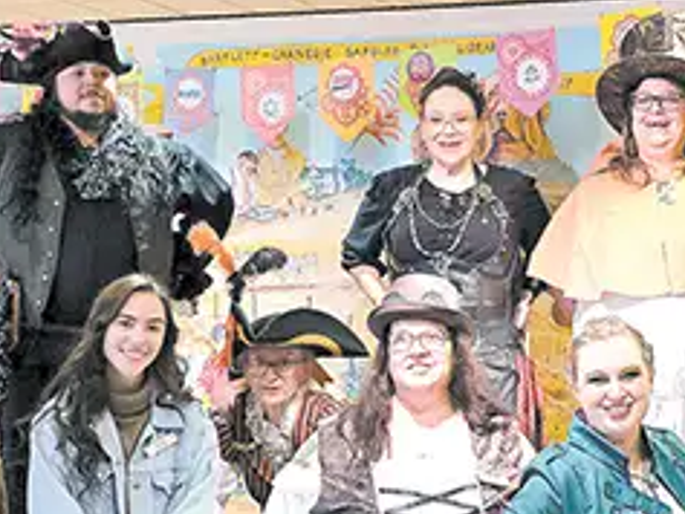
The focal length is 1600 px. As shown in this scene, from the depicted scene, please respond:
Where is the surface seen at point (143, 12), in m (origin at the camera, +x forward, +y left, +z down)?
(6.70, 0.80, -0.99)

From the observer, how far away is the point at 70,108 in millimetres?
3944

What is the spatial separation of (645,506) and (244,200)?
4251mm

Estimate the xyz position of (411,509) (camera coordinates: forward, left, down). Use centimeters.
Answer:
(295, -13, 47)

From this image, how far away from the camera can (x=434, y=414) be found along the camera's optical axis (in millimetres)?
2997

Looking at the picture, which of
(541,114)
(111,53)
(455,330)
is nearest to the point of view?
(455,330)

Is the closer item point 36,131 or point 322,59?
point 36,131

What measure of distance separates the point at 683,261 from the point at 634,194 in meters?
0.19

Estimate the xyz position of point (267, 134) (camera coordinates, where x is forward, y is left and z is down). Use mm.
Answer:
(6737, 303, -505)

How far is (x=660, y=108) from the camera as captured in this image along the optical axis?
3.27 m

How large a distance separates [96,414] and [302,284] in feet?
11.2

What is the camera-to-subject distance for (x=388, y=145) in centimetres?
646

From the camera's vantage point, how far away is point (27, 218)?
12.9 feet

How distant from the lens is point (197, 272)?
13.8ft

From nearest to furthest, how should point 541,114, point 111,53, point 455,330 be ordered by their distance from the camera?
point 455,330
point 111,53
point 541,114

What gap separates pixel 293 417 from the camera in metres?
4.18

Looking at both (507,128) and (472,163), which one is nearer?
(472,163)

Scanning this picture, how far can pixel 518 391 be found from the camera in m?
3.90

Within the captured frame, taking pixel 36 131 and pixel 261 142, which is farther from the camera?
pixel 261 142

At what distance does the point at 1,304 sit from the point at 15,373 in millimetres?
172

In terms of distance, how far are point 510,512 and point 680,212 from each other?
90 cm

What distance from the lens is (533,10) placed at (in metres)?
6.13

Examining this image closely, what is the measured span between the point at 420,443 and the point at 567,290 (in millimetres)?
708
